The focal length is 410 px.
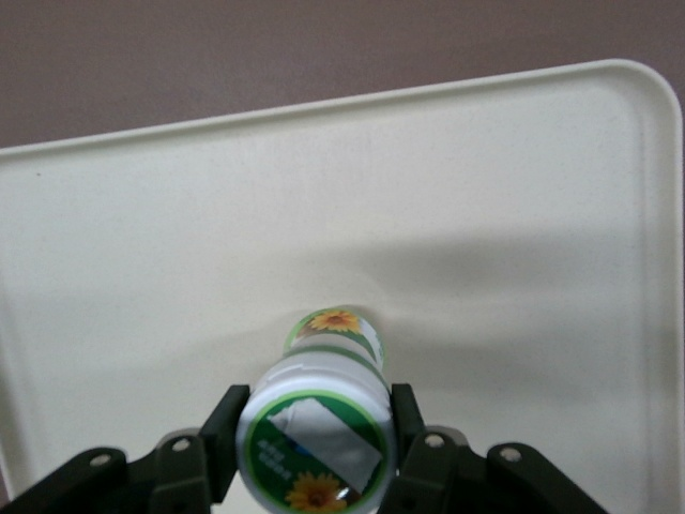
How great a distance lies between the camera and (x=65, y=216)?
0.222 meters

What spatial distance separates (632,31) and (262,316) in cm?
23.3

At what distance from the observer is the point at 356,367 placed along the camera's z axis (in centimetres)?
12.8

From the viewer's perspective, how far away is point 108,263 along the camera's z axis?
0.224 m

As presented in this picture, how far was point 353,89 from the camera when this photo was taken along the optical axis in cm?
20.6

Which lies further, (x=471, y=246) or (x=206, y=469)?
(x=471, y=246)

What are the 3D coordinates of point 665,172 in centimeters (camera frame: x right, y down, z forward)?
(15.8, -4.2, 20.3)

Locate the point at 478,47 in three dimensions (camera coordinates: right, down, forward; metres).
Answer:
(0.064, -0.103, 0.201)

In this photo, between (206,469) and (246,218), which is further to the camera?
(246,218)

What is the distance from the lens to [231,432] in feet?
0.403

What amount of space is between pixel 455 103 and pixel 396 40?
0.139 ft

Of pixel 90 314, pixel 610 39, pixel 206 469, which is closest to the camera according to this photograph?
pixel 206 469

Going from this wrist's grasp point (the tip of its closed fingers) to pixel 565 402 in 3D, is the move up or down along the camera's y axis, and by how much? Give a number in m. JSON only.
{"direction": "down", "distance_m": 0.026}

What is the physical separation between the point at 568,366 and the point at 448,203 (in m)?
0.110

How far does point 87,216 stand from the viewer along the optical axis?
0.725 feet

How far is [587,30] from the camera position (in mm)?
197

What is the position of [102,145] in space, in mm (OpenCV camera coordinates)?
(-129, -59, 215)

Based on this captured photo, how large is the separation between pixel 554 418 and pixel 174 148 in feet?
0.825

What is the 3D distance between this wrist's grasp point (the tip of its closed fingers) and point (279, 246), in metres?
0.091

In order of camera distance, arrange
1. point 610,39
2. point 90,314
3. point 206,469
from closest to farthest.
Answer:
point 206,469 < point 610,39 < point 90,314

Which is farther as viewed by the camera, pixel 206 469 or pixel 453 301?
pixel 453 301

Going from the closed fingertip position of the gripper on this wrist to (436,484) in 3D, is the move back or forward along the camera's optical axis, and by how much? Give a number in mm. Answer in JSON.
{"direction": "back", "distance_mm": 72}

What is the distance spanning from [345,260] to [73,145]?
0.511ft

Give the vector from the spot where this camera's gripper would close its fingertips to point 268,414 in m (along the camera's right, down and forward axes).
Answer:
(-0.013, -0.009, -0.038)

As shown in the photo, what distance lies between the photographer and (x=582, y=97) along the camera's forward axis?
7.89 inches

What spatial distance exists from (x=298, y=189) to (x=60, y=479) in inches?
6.05

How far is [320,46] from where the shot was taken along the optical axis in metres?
0.204
